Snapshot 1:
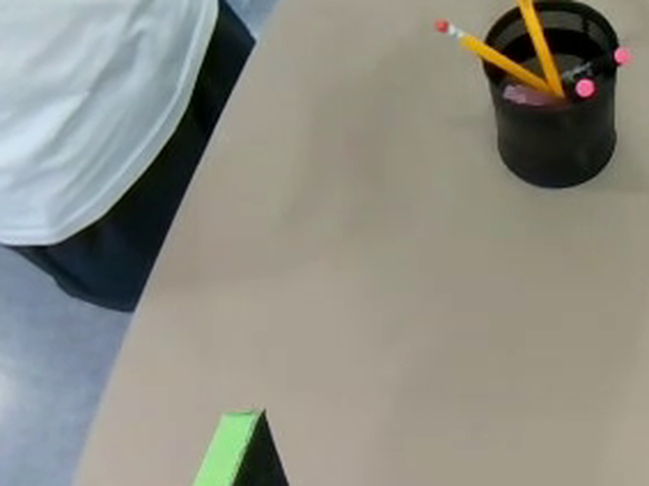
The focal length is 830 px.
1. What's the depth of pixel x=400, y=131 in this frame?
The depth is 592mm.
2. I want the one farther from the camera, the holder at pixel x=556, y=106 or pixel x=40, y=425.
Pixel x=40, y=425 is deeper.
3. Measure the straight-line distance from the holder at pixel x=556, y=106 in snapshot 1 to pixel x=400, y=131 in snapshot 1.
It comes to 157mm.
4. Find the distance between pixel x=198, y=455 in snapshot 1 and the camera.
About 536mm.
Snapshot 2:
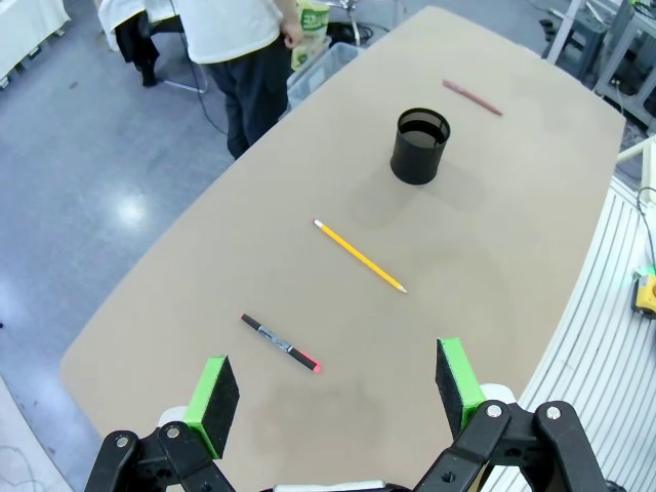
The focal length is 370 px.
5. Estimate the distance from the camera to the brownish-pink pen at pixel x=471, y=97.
Its depth is about 686mm.
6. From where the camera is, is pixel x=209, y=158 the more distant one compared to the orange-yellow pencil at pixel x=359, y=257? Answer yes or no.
yes
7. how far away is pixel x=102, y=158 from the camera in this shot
Its depth is about 1863mm.
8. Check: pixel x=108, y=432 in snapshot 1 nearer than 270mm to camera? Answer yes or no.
no
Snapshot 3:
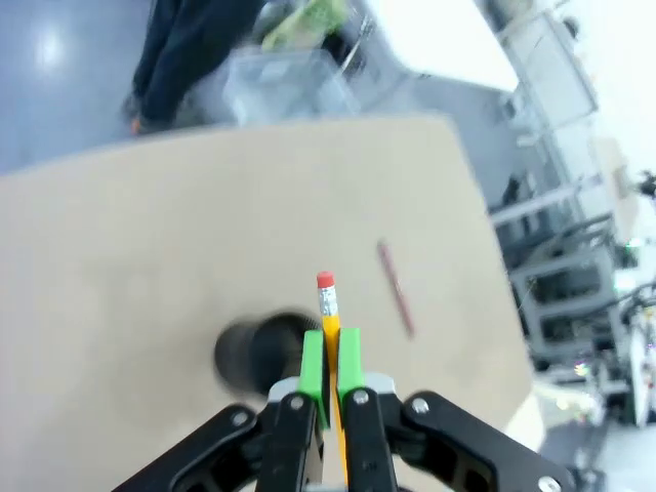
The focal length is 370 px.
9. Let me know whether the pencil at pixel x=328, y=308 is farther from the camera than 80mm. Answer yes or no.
yes
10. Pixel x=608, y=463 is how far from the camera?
2434mm.
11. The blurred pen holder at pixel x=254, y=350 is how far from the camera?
Roughly 288mm from the viewpoint.
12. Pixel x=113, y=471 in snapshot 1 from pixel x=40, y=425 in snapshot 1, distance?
approx 1234mm
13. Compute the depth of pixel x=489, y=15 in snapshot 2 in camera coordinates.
I'd say 2354mm.
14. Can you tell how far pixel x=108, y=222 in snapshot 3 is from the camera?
It's 325mm away.
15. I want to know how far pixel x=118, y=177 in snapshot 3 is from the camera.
Close to 337mm.
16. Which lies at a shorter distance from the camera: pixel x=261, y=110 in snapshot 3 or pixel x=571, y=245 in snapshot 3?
Pixel x=261, y=110 in snapshot 3, it seems.
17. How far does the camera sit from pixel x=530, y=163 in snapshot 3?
Around 3079mm.
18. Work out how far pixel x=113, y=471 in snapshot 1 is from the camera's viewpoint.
Close to 548mm.
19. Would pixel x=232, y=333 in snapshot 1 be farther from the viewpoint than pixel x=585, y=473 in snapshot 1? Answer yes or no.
yes
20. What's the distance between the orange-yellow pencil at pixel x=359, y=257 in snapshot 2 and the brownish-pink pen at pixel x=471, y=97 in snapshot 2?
430mm or so.
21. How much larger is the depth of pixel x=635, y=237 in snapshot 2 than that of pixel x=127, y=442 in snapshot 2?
Roughly 619mm.
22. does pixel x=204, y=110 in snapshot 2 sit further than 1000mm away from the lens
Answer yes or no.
yes
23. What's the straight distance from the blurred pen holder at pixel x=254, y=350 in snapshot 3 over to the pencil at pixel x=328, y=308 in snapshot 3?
It comes to 164mm.
